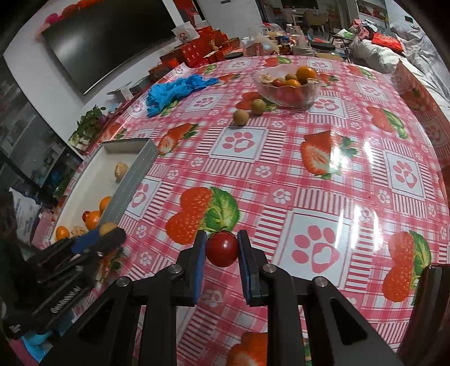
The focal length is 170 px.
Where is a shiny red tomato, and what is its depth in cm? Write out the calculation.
Position in the image: (222, 248)
Edges: (213, 233), (231, 265)
Span in the image = √((231 - 213)² + (265 - 233)²) = 37 px
Actual span ≈ 2.5 cm
Depth = focal length · actual span / span in the image = 170 · 2.5 / 37 = 11.5 cm
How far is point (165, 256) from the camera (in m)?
0.183
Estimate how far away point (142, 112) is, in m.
0.445
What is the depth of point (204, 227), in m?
0.188
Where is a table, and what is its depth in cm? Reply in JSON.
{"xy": [323, 197], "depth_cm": 16.0}
